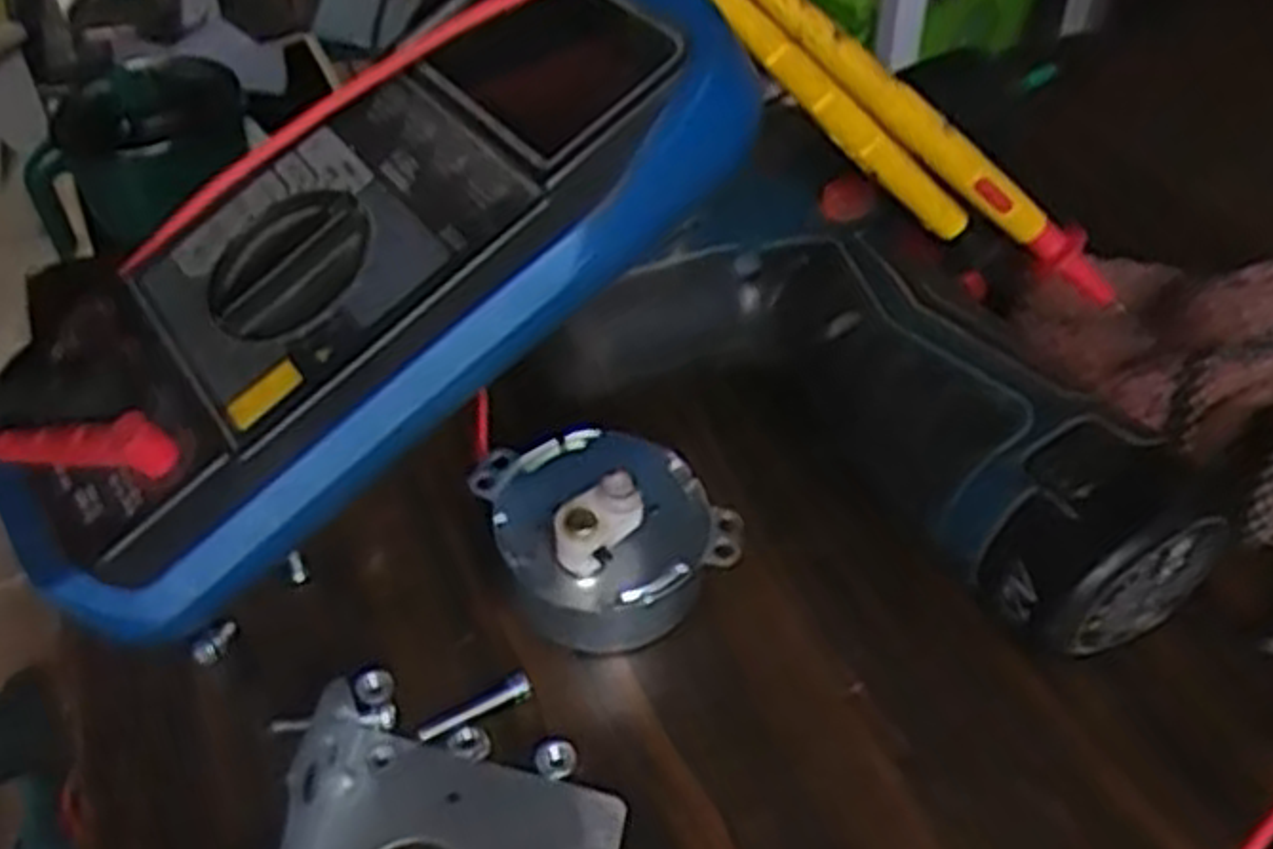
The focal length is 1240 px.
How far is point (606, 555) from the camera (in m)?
0.267
